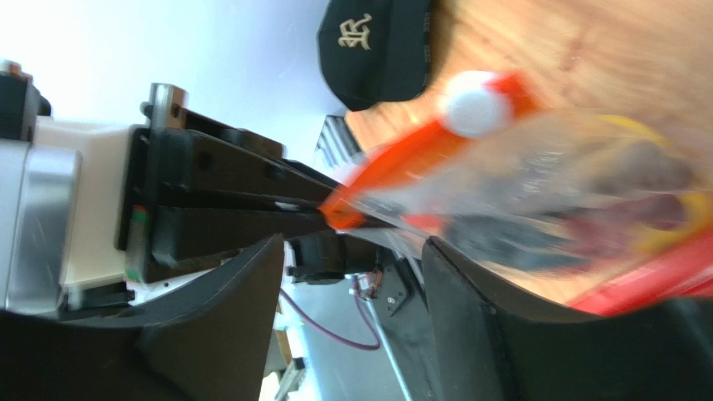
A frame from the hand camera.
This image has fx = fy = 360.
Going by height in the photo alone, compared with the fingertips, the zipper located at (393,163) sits higher.
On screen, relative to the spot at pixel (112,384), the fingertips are higher.
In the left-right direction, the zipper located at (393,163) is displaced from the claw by 1.7 centimetres to the right.
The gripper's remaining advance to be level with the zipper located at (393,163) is 1.9 centimetres.
